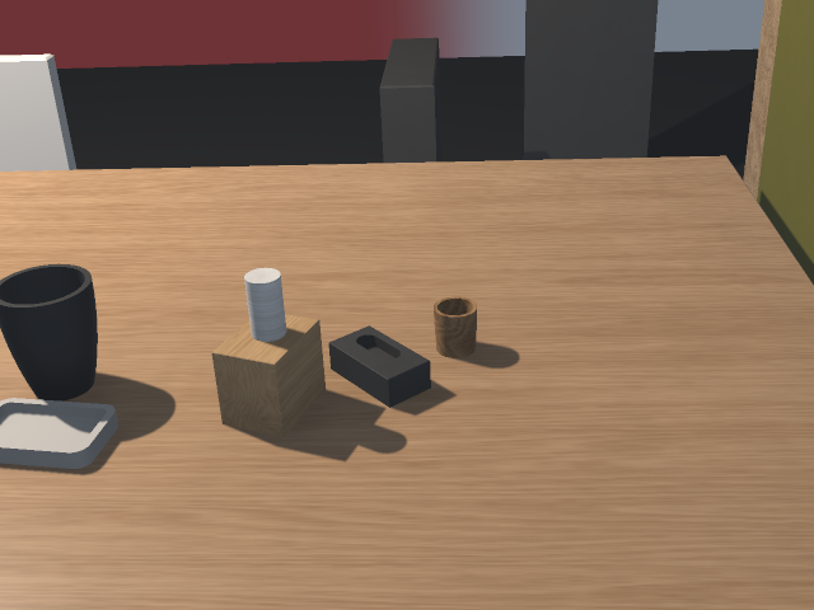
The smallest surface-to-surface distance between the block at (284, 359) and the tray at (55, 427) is 8 cm.
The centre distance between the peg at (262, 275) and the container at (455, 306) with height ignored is 16 cm.
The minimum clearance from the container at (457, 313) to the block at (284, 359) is 10 cm.
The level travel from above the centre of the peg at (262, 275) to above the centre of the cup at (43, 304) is 18 cm.
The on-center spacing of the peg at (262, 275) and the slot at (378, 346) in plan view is 9 cm.
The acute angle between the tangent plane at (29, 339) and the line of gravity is 6 degrees.
